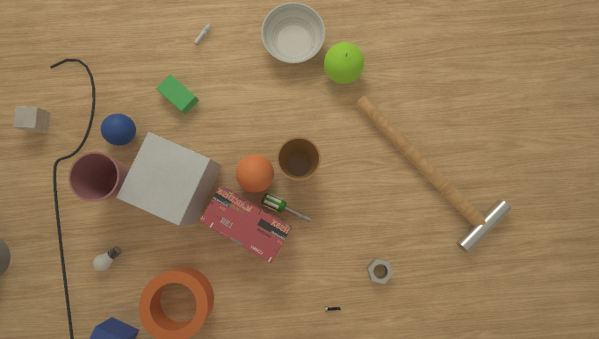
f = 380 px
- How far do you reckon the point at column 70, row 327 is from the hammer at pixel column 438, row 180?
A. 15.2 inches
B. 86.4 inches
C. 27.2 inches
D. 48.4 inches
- C.
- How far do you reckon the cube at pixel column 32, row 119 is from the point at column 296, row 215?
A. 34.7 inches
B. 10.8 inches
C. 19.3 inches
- C.
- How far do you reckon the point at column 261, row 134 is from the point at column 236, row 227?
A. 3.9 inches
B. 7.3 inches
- B.
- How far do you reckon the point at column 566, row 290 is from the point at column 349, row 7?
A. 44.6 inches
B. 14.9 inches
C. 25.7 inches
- C.
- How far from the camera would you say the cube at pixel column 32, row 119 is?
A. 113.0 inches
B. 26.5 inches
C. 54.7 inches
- B.
